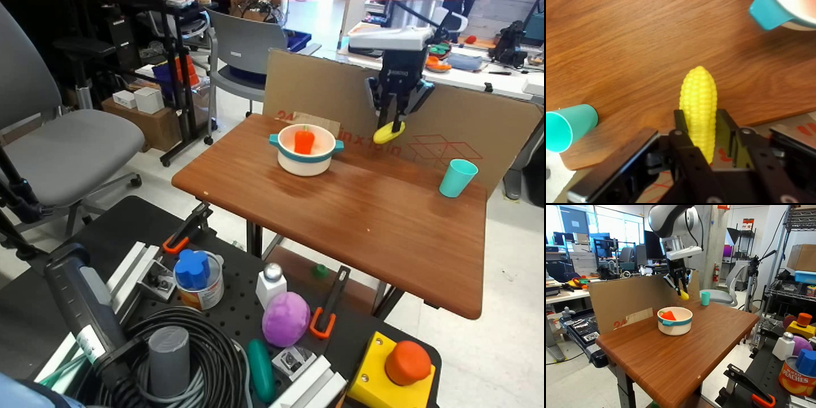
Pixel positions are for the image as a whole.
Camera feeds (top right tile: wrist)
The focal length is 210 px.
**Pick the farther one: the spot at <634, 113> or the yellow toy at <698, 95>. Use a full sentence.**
Ranking the spot at <634, 113> and the yellow toy at <698, 95> by depth, the farther comes out as the spot at <634, 113>.

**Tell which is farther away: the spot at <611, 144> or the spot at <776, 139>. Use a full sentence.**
As for the spot at <611, 144> and the spot at <776, 139>, the farther away is the spot at <611, 144>.

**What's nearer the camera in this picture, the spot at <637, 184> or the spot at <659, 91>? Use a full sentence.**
Measured from the camera, the closer of the spot at <637, 184> and the spot at <659, 91> is the spot at <637, 184>.

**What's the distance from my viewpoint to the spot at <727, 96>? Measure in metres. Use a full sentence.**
The camera's distance to the spot at <727, 96> comes out to 0.252 m.

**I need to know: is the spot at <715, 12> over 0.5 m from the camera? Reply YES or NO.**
NO

